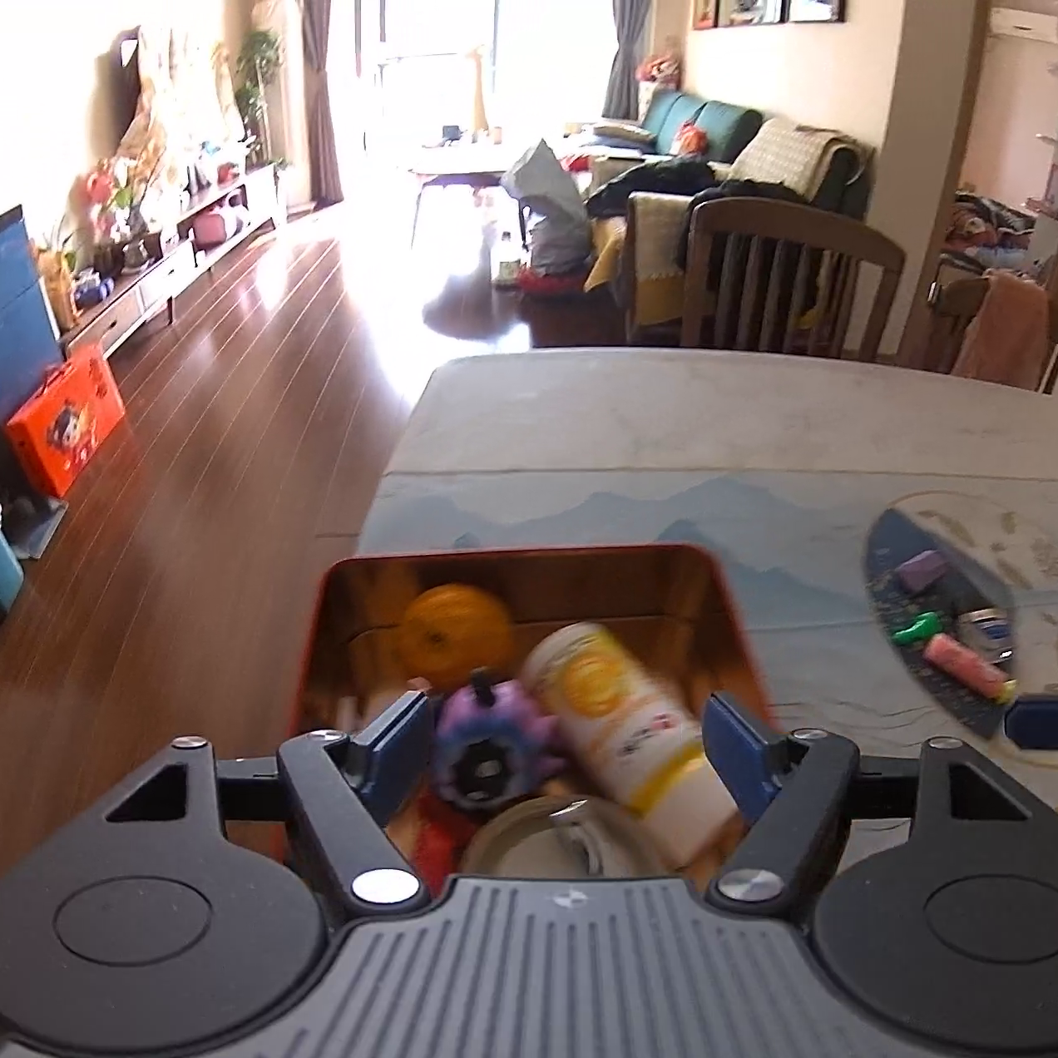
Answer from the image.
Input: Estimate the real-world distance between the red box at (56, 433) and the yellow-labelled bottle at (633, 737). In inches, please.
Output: My estimate is 81 in.
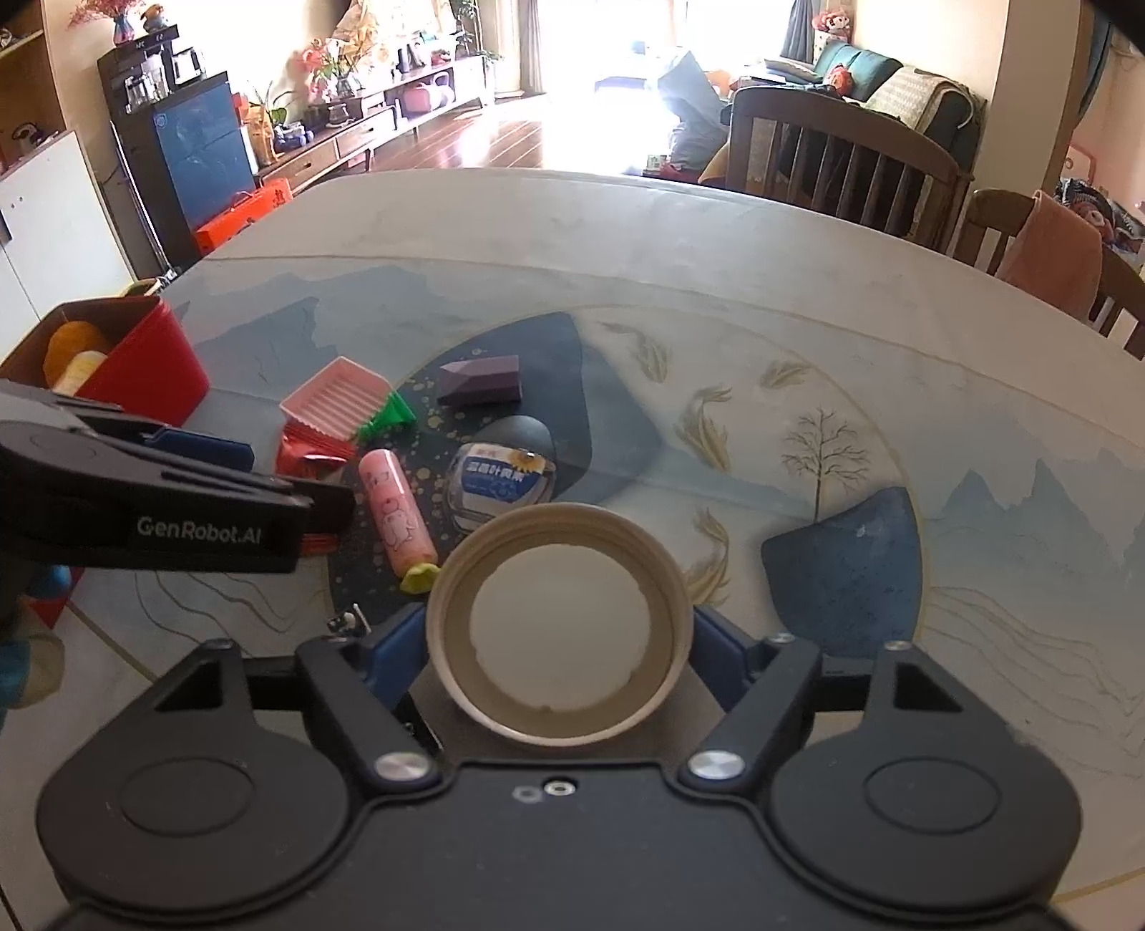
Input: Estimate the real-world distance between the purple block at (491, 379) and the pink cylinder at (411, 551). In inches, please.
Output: My estimate is 3 in.
